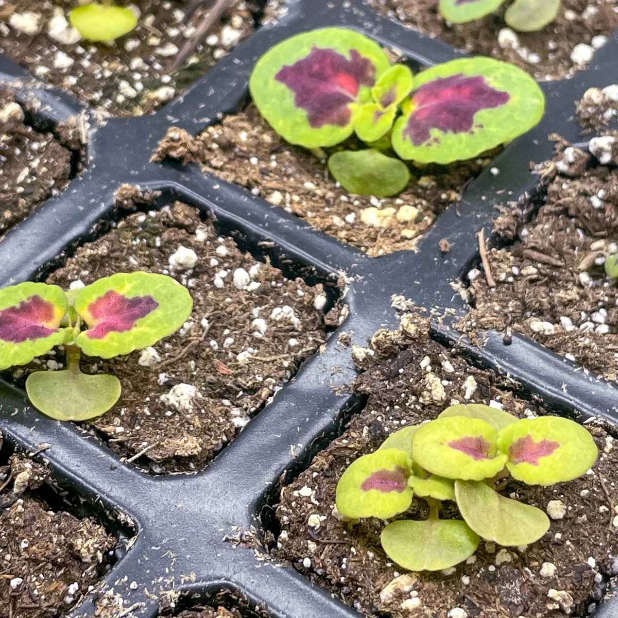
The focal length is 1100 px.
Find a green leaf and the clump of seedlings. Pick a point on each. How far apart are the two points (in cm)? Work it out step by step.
Green leaf: at (466, 110), depth ≈ 11.4 cm
Clump of seedlings: at (387, 107), depth ≈ 11.6 cm
Offset across the image ≈ 0.8 cm
Depth offset = 11.6 - 11.4 = 0.2 cm
Straight-line distance = √(offset across the image² + depth offset²) = √(0.8² + 0.2²) = 0.8 cm
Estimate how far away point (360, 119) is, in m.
0.116
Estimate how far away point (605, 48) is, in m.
0.126
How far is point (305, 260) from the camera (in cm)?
11.2
